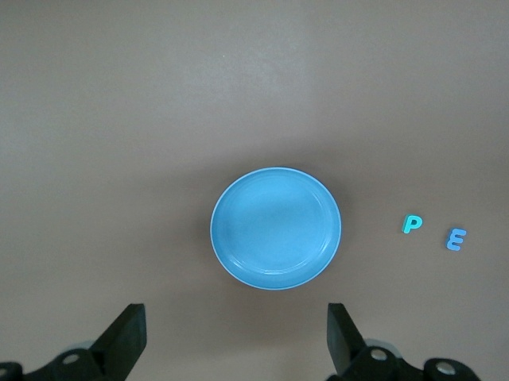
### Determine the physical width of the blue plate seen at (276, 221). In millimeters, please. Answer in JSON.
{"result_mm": 197}

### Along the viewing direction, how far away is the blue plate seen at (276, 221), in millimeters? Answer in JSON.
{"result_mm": 485}

